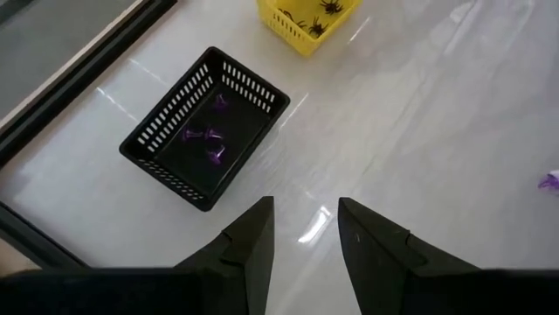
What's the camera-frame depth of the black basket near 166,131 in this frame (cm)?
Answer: About 32.8 cm from the camera.
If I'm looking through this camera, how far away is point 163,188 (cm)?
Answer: It's roughly 33.1 cm from the lens.
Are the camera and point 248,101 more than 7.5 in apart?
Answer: Yes.
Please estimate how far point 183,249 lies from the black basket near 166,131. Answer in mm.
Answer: Looks like 136 mm.
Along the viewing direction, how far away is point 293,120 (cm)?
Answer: Close to 37.1 cm.
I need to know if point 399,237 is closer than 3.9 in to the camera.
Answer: Yes.
